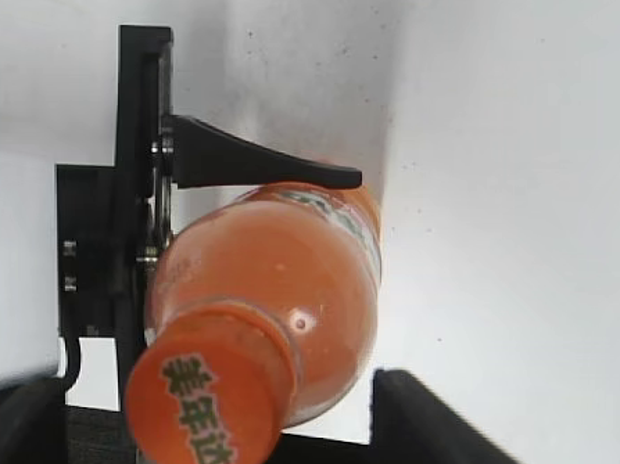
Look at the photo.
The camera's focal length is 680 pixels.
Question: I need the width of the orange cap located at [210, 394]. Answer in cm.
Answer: 2.9 cm.

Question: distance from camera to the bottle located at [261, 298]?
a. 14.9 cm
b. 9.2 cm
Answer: a

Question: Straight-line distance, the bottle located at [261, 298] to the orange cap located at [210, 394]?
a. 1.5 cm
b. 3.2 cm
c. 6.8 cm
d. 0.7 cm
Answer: b

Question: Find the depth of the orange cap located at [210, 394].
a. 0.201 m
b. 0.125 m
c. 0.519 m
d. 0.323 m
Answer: b

